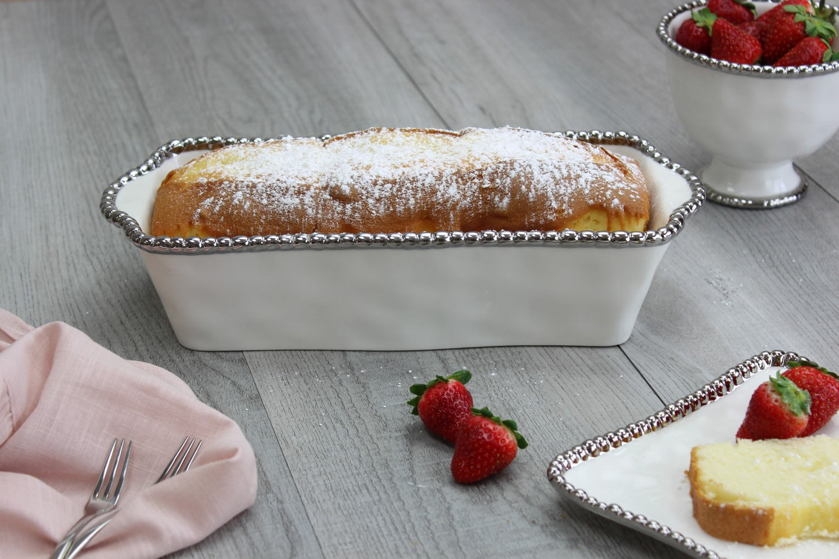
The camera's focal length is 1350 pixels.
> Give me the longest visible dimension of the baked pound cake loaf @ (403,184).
I'd put the baked pound cake loaf @ (403,184) at 271 mm.
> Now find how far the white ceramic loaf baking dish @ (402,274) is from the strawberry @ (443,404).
Roughly 85 mm.
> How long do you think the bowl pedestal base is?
Somewhere around 71 mm.
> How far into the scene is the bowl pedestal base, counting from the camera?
Its depth is about 926 mm.
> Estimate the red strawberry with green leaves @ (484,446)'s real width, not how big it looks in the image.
Around 31 mm, I'd say.
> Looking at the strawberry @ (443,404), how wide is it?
I'd put it at 34 mm.
